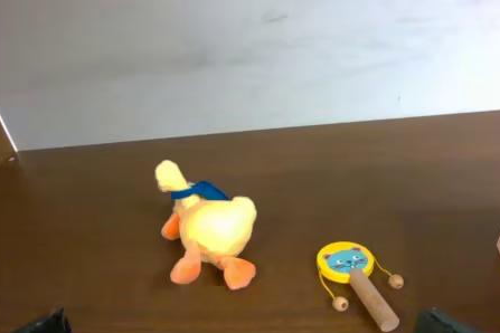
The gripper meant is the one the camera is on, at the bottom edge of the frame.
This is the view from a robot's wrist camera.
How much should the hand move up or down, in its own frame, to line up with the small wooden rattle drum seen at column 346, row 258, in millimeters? down 119 millimeters
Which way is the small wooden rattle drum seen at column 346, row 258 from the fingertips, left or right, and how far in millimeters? right 92 millimeters
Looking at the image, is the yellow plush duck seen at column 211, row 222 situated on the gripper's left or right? left
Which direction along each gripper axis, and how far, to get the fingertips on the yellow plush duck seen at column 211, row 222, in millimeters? left 30 millimeters, down 93 millimeters, forward 222 millimeters
